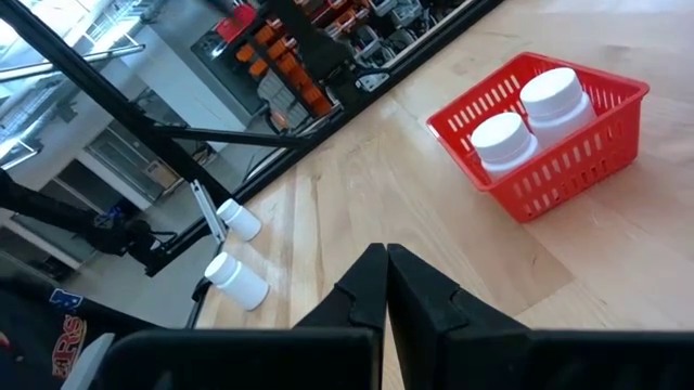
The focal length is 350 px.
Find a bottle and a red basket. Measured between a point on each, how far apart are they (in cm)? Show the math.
Bottle: pixel (504, 144), depth: about 23.5 cm
Red basket: pixel (599, 151), depth: about 23.0 cm
Offset in the image plane: about 6.1 cm
Depth offset = 23.5 - 23.0 = 0.5 cm
Distance = sqrt(offset in the image plane^2 + depth offset^2) = sqrt(6.1^2 + 0.5^2) = 6.1 cm
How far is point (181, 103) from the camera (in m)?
4.465
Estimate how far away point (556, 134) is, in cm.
24.4
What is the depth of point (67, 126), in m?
3.921
